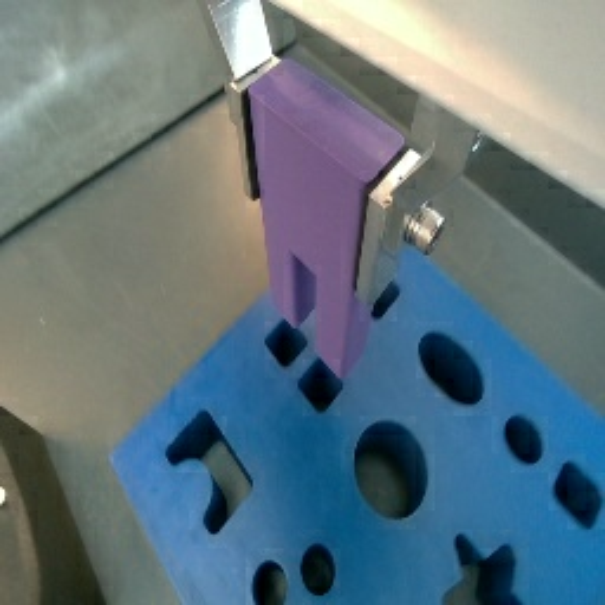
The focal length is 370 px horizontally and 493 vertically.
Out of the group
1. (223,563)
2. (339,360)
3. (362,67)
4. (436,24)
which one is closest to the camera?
(436,24)

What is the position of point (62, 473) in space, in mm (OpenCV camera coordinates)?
(-170, 94, 266)

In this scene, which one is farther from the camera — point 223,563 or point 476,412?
point 476,412

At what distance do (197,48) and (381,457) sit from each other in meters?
0.391

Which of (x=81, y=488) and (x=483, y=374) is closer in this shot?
(x=483, y=374)

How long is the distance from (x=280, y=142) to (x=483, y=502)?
7.28 inches

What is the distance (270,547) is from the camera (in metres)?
0.199

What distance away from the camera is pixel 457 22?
0.226 ft

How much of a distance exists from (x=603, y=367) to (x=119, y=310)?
1.319 feet

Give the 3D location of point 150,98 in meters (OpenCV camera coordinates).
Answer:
(-0.162, -0.171, 0.408)

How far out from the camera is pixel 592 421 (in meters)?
0.222

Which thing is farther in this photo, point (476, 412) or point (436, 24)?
point (476, 412)

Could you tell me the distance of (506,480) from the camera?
21.0 centimetres

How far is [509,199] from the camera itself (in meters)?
0.352

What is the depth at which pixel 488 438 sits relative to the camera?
0.722 feet

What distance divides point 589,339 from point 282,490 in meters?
0.271

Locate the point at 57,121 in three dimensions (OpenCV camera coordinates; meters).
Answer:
(-0.242, -0.138, 0.372)

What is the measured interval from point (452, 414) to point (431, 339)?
0.044m

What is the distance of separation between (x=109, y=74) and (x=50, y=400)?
261mm

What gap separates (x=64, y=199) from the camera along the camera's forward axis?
14.92 inches

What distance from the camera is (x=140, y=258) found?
34.5cm

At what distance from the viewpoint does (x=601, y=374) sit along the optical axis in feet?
0.943

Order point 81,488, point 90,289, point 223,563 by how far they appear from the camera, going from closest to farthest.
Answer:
point 223,563 → point 81,488 → point 90,289
